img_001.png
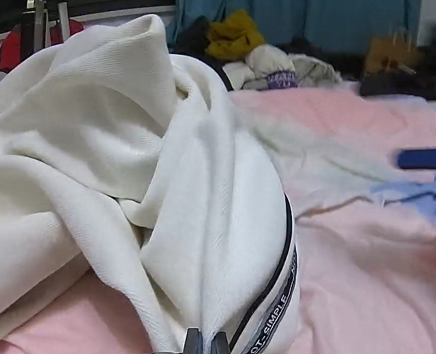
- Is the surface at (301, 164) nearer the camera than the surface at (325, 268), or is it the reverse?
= surface at (325, 268)
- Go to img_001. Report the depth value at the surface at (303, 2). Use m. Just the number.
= 1.67
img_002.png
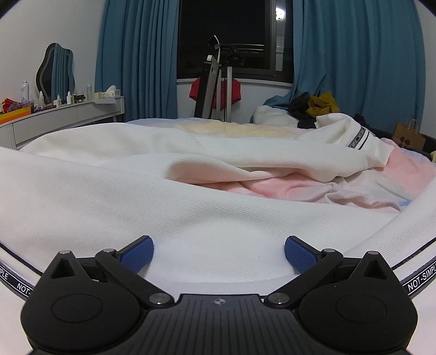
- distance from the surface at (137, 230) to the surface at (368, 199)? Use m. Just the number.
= 0.27
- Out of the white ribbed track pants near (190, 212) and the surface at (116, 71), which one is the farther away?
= surface at (116, 71)
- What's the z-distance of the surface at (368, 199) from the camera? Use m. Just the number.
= 0.22
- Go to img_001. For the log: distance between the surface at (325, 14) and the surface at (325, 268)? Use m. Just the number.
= 1.74
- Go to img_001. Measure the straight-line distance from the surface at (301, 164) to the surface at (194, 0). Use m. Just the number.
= 1.24
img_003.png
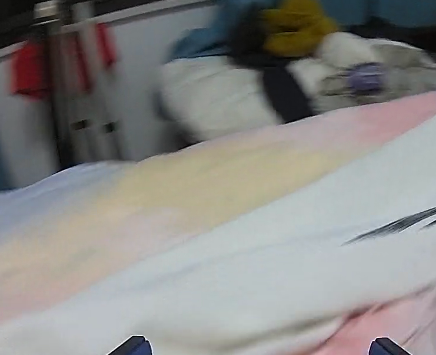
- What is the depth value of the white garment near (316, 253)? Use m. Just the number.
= 0.31
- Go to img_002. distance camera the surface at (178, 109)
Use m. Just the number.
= 1.68
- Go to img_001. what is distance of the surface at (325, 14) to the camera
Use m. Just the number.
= 1.71
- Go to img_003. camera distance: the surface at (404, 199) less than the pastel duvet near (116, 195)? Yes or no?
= Yes.
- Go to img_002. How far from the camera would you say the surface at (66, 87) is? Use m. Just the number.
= 1.17
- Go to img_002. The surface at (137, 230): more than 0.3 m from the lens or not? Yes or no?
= No.
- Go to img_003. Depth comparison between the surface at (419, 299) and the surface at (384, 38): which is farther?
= surface at (384, 38)
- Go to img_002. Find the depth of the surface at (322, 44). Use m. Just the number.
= 1.11
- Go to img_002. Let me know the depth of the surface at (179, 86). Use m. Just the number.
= 1.59
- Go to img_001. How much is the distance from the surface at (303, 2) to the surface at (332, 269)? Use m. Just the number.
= 1.71
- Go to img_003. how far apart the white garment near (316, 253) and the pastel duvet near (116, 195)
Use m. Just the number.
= 0.27
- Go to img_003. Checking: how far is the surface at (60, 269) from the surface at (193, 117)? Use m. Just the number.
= 0.78
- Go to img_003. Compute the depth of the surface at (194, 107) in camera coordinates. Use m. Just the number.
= 1.14
